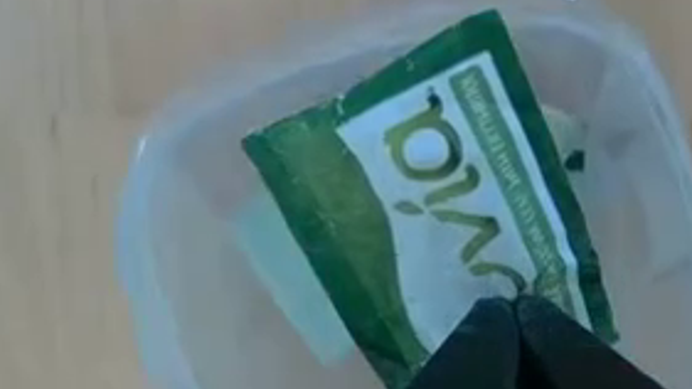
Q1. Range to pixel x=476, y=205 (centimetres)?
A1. 11.7 centimetres.

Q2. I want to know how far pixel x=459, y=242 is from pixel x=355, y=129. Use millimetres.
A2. 23 millimetres.

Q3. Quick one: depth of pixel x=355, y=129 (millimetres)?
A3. 119 millimetres.

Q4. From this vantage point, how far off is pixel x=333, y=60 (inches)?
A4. 6.2 inches.

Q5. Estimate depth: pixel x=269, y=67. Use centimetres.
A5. 16.1 centimetres.

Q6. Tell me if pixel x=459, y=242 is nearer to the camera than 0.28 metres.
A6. Yes.

